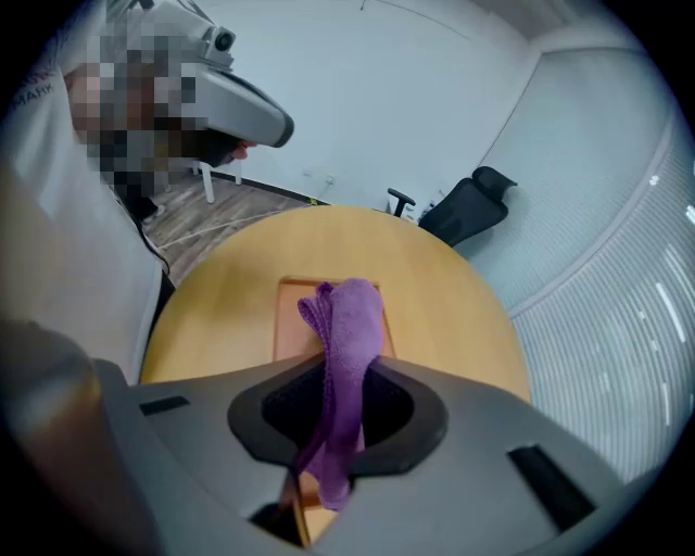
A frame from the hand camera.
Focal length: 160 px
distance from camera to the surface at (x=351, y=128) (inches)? 47.2
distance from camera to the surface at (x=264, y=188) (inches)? 69.6
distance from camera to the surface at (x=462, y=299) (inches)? 17.4
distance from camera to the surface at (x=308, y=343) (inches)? 6.7
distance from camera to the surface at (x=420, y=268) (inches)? 17.9
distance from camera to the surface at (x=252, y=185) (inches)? 68.7
